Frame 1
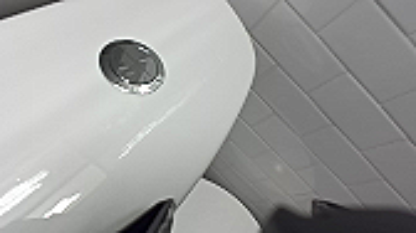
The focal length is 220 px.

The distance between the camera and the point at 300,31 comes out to 15.3in.
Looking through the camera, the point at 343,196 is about 19.5in away.
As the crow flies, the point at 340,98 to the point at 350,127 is 2.5in.
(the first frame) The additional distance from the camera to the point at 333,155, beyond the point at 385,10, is 5.9in.
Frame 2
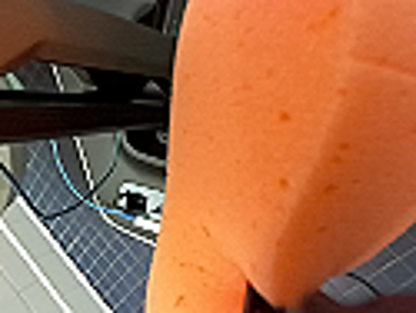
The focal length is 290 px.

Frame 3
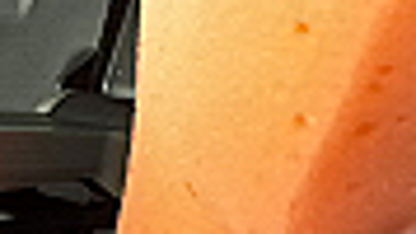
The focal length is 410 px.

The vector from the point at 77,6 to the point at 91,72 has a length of 3.9in.
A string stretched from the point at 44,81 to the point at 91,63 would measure 2.9in.
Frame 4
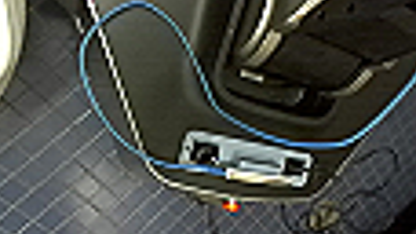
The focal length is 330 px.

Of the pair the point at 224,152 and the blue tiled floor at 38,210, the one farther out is the blue tiled floor at 38,210.
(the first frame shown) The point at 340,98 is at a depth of 16.0in.
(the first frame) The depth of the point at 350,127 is 16.6in.
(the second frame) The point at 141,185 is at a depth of 19.1in.
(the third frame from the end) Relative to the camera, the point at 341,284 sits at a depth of 28.6in.
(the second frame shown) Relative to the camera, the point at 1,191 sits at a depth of 20.5in.
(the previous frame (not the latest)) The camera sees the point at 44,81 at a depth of 20.8in.
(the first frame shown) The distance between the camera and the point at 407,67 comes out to 13.1in.
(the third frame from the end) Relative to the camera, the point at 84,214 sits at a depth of 39.5in.
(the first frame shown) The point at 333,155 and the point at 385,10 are 10.8in apart.
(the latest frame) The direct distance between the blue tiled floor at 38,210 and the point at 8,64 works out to 22.4in.
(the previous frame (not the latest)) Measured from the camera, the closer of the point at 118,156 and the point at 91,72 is the point at 118,156.
